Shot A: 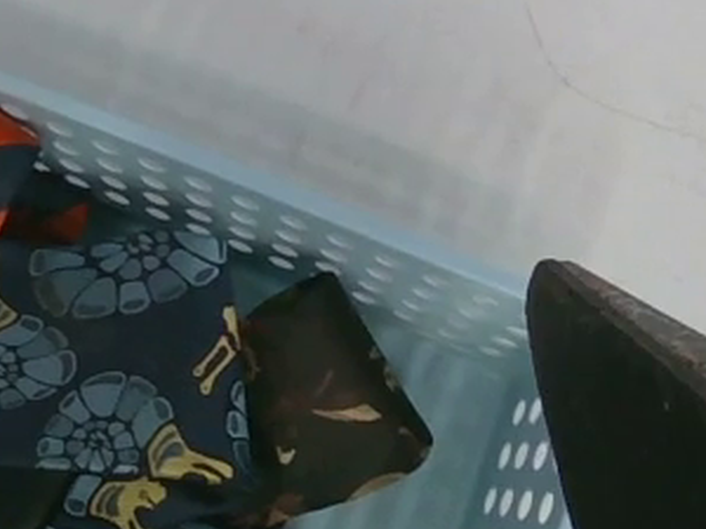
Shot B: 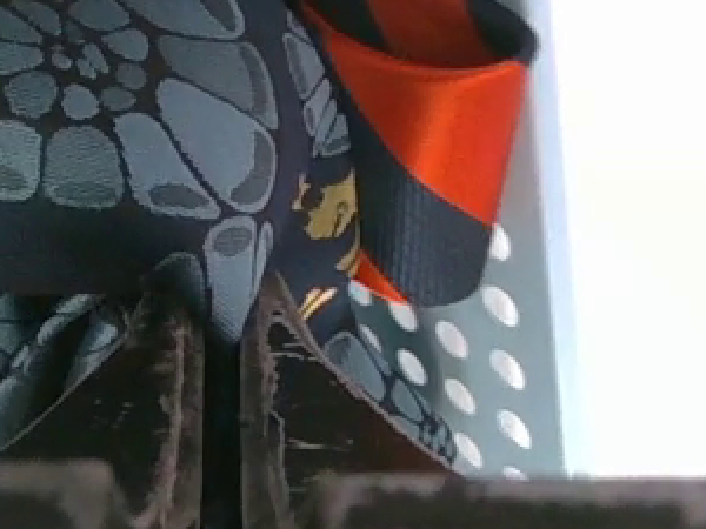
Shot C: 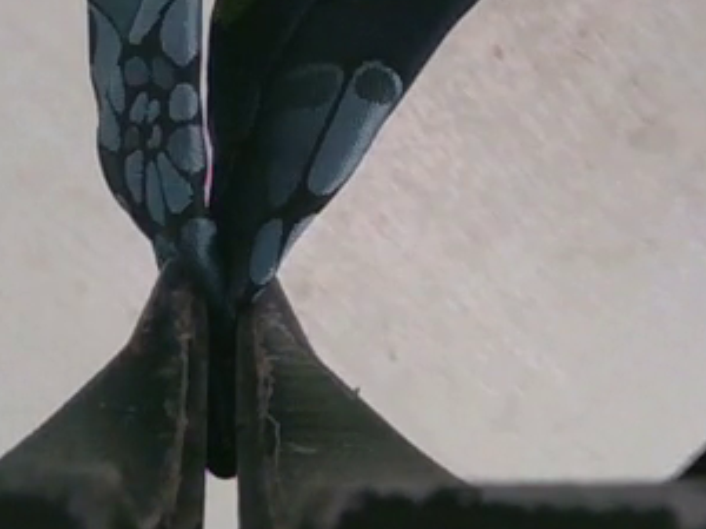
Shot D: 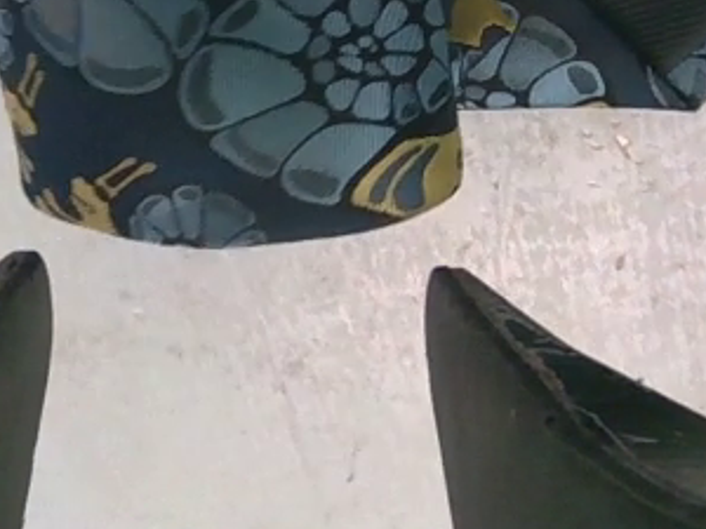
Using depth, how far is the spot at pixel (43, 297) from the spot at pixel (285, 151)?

4.8cm.

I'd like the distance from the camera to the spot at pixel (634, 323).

25.1cm.

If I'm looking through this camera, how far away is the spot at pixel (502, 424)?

10.6cm.

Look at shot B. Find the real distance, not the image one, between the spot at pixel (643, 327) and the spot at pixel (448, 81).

21.8cm.

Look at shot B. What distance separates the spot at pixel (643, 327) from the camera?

34.7cm.

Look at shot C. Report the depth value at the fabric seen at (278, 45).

12.7cm.

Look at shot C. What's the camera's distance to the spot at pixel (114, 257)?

25.7cm.

